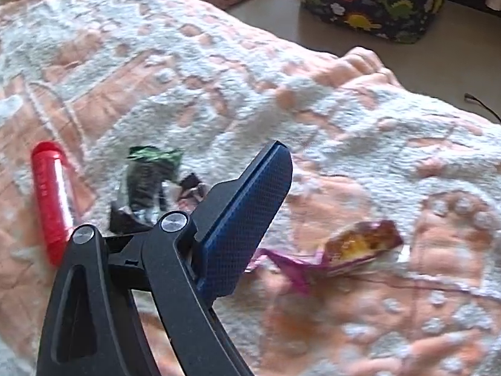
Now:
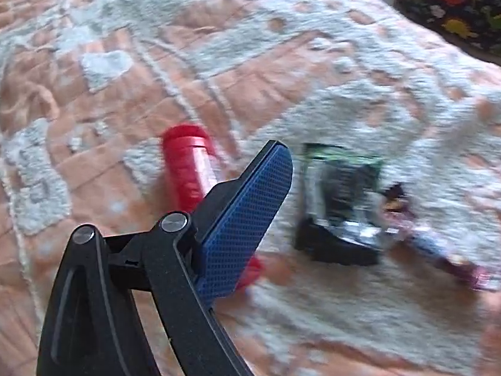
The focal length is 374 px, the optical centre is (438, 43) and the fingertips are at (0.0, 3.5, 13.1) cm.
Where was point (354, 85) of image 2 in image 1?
[171, 92]
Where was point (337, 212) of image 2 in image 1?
[138, 200]
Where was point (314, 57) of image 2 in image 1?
[143, 73]
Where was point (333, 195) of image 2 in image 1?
[136, 187]
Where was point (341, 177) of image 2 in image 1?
[142, 171]
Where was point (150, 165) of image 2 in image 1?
[30, 180]
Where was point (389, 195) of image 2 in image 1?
[185, 185]
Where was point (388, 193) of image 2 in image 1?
[183, 183]
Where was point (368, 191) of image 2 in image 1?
[163, 181]
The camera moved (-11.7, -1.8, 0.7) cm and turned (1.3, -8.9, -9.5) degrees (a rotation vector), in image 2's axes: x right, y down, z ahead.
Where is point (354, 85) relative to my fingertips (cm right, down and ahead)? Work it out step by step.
In image 1: (171, 92)
Lens distortion: too large to triangulate
Depth by eye ≈ 26.2 cm
Right of the camera = (x - centre x) × depth / focal length = (354 - 438) × 26.2 / 374 = -5.9 cm
Down from the camera = (y - centre y) × depth / focal length = (85 - 43) × 26.2 / 374 = 2.9 cm
From the fingertips = (right, down, depth) - fingertips = (-5.9, 2.9, 26.2) - (0.0, 3.5, 13.1) = (-5.9, -0.6, 13.1) cm
If I closed now, would that point be between the fingertips? no
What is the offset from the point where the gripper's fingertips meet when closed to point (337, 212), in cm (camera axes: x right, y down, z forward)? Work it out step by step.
In image 1: (138, 200)
Lens distortion: too large to triangulate
Depth by eye ≈ 17.2 cm
Right of the camera ≈ -5.1 cm
Down from the camera ≈ 8.6 cm
From the fingertips = (right, down, depth) - fingertips = (-5.1, 8.6, 17.2) - (0.0, 3.5, 13.1) = (-5.1, 5.1, 4.1) cm
If I closed now, would that point be between the fingertips? no
